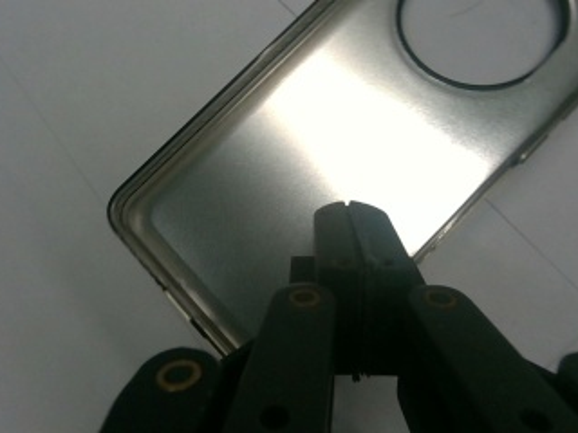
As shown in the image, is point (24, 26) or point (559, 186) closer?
point (559, 186)

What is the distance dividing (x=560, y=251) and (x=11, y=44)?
8.03 inches

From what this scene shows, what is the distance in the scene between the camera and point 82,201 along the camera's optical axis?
13.6cm

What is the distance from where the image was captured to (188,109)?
0.137m

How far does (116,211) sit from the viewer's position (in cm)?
13.3

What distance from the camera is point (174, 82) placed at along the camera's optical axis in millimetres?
140

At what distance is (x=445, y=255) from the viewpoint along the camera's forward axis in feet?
0.368

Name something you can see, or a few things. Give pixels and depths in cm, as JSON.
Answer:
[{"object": "shell", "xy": [354, 116], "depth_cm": 12.5}, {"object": "round cut-out", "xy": [483, 35], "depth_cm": 12.4}]

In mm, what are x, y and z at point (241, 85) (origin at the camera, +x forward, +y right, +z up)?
(135, -16, 45)

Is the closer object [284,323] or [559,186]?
[284,323]

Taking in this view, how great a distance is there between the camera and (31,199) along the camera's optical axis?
14.0cm

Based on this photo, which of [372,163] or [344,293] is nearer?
[344,293]

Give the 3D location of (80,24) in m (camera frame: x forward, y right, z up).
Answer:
(0.152, -0.079, 0.073)

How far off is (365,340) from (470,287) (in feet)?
0.164

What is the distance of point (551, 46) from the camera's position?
0.392 ft

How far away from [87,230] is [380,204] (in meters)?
0.096

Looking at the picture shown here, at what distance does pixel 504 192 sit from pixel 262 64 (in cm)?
8.9

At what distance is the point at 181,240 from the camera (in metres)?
0.127
